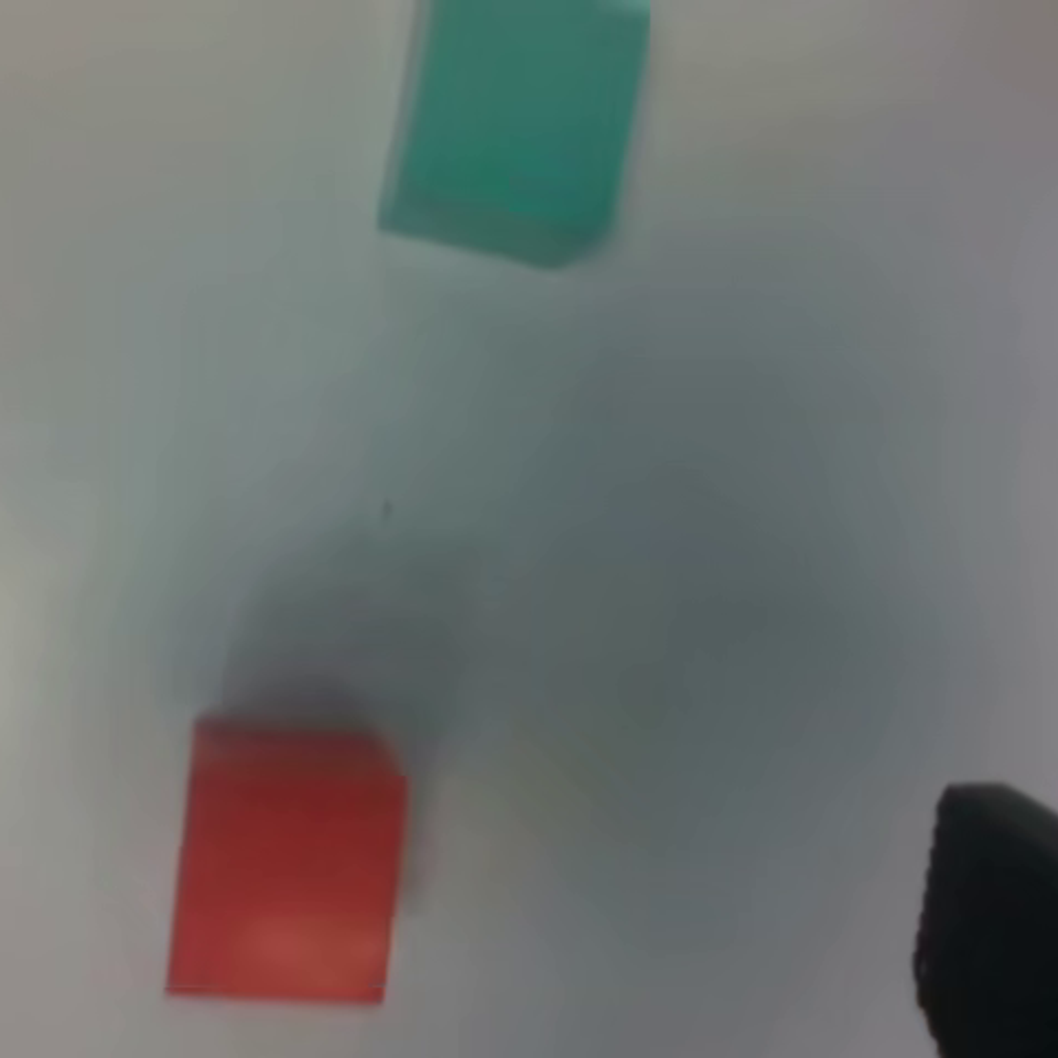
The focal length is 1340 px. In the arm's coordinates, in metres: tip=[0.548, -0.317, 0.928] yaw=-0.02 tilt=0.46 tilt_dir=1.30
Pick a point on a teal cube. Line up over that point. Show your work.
Teal cube: at (519, 128)
Where the gripper would land: (262, 706)
Gap right in the picture ≈ 0.043 m
Gap up in the picture ≈ 0.109 m
Picture right, in the arm's axes = (cos(yaw), sin(yaw)) = (cos(-0.02), sin(-0.02)) = (1.000, -0.020)
Picture up, in the arm's axes = (-sin(yaw), cos(yaw)) = (0.020, 1.000)
Move = gap right × picture right + gap up × picture up = 0.043 × (1.000, -0.020) + 0.109 × (0.020, 1.000) = (0.045, 0.108) m
Goal = tip + move = (0.548, -0.317) + (0.045, 0.108) = (0.593, -0.209) m
Distance to move = √(0.045² + 0.108²) = 0.117 m
Already lined up (within 0.02 m)? 0.117 ≥ 0.02, so no
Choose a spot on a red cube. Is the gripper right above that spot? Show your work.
Red cube: at (287, 858)
Where the gripper would land: (262, 706)
Gap right in the picture ≈ 0.001 m
Gap up in the picture ≈ -0.024 m
Picture right, in the arm's axes = (cos(yaw), sin(yaw)) = (cos(-0.02), sin(-0.02)) = (1.000, -0.020)
Picture up, in the arm's axes = (-sin(yaw), cos(yaw)) = (0.020, 1.000)
Move = gap right × picture right + gap up × picture up = 0.001 × (1.000, -0.020) + (-0.024) × (0.020, 1.000) = (0.001, -0.024) m
Goal = tip + move = (0.548, -0.317) + (0.001, -0.024) = (0.549, -0.341) m
Distance to move = √(0.001² + (-0.024)²) = 0.024 m
Lined up (within 0.02 m)? 0.024 ≥ 0.02, so no
